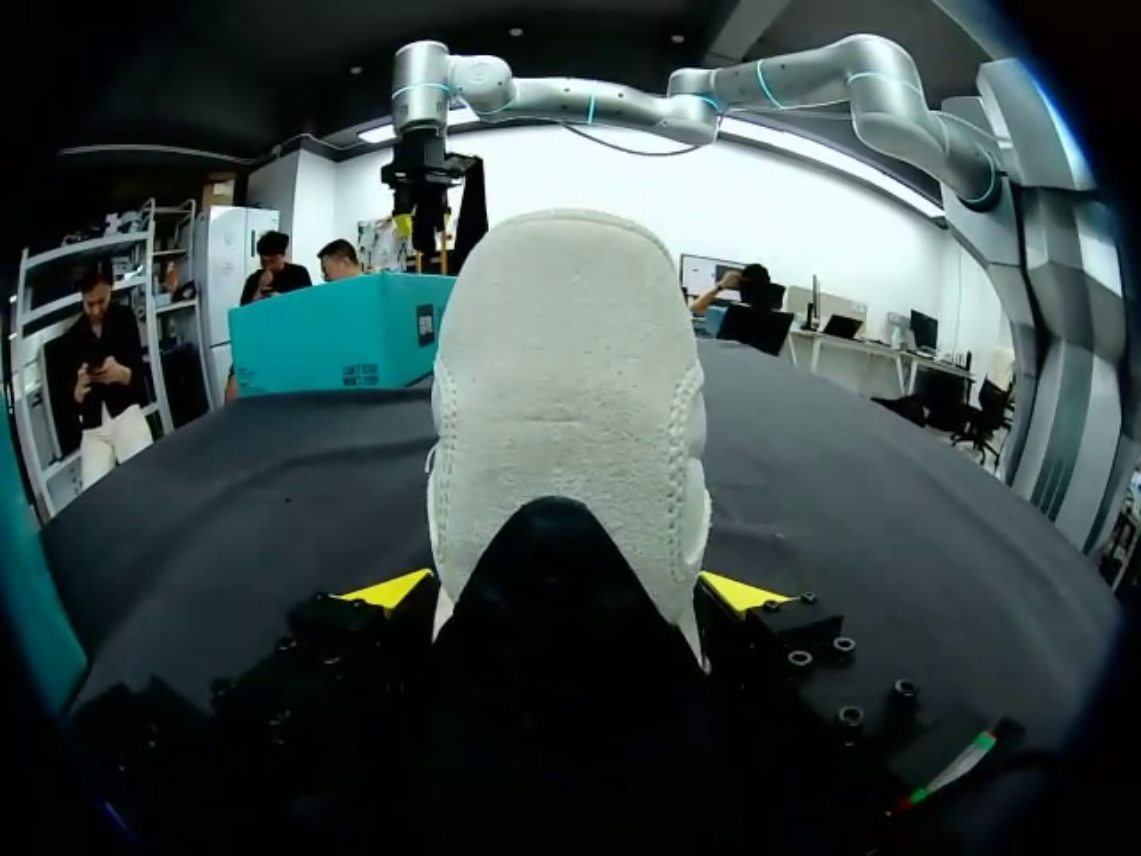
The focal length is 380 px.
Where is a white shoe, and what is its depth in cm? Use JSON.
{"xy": [567, 370], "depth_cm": 6.5}
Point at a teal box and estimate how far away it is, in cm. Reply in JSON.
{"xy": [362, 330], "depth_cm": 36.5}
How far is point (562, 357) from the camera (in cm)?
6.5
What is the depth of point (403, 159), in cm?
44.5
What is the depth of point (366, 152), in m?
2.569
